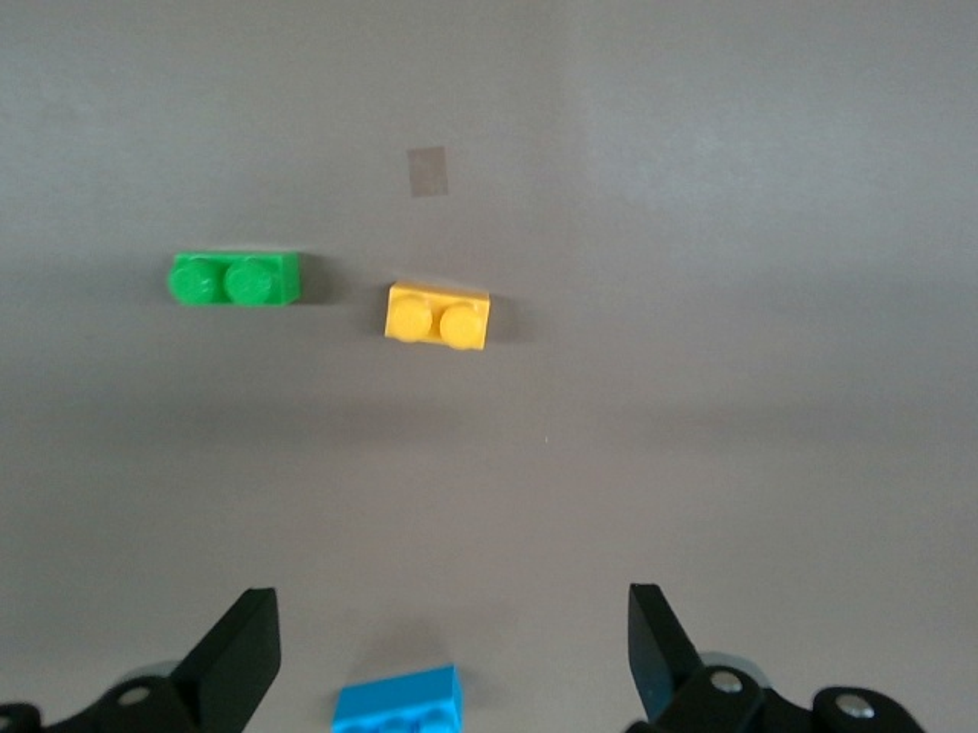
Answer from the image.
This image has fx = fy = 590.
Suppose the yellow block at (425, 313) stays put and the green brick at (205, 278) is blown away from it. Would the green brick at (205, 278) drift to the right in the photo? Answer in JSON. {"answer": "no"}
In a pixel editor, which arrow, right or left, would you hold to drag a marker placed on the green brick at (205, 278) over to the yellow block at (425, 313)? Answer in JSON. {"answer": "right"}
